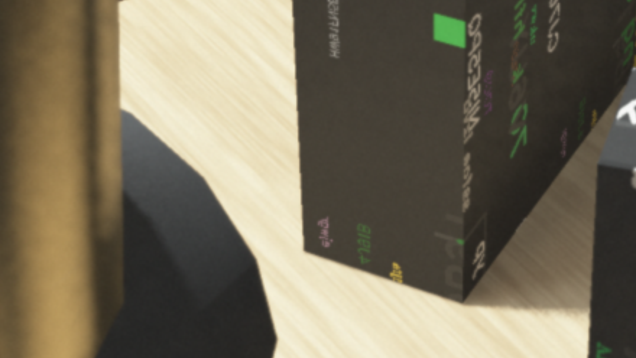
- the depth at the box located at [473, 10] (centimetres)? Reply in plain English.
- The range from the camera to the box located at [473, 10] is 68.0 cm.
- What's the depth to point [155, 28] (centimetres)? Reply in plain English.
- Point [155, 28] has a depth from the camera of 87.1 cm.
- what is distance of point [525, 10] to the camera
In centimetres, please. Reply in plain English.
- The camera's distance to point [525, 10] comes out to 71.9 cm.
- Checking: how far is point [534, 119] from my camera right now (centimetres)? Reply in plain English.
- The range from the camera to point [534, 119] is 75.5 cm.
